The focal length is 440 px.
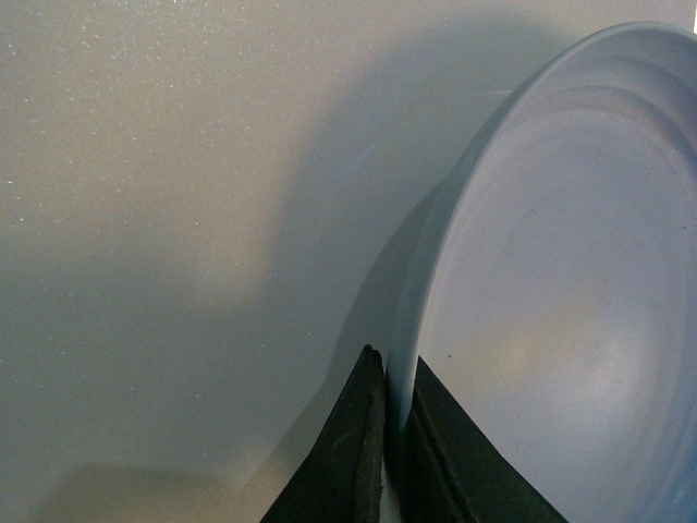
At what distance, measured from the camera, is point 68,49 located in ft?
0.290

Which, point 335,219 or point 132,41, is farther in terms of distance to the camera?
point 335,219

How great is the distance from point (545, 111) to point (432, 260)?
0.069 m

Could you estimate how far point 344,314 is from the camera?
4.66 inches

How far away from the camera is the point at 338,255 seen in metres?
0.118

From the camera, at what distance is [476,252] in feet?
0.399

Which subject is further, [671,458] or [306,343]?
[671,458]

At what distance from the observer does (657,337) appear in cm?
17.1

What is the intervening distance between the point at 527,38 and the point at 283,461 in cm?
15.5

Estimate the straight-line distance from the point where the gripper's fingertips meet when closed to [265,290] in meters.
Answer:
0.034

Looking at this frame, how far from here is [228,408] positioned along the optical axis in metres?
0.107

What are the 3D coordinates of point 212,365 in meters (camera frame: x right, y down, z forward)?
(-0.033, 0.024, 0.105)

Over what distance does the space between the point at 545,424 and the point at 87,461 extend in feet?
0.428

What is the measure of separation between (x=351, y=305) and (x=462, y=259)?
0.108ft

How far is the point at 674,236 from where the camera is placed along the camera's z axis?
0.548 feet

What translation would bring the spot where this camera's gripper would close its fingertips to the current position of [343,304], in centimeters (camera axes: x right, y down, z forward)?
(-1.0, -1.1, 1.6)

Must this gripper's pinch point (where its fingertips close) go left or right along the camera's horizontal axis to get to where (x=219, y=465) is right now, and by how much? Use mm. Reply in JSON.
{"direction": "left", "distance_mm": 40}

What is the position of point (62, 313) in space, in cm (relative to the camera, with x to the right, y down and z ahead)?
(-6.0, 1.0, 9.1)

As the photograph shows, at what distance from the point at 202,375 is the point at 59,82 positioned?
70 mm

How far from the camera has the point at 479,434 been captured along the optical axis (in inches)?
2.81

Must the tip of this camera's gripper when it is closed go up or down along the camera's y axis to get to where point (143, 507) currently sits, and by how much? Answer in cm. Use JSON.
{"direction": "down", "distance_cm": 3.4}

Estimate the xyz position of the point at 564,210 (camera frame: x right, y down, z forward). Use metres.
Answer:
(0.069, -0.018, 0.138)

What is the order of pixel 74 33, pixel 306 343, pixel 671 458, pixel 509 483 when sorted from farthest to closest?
pixel 671 458, pixel 306 343, pixel 74 33, pixel 509 483

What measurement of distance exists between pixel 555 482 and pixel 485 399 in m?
0.051

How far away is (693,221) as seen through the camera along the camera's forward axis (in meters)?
0.170

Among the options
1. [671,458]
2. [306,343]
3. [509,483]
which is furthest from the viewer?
[671,458]

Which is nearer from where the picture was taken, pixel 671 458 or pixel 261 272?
pixel 261 272
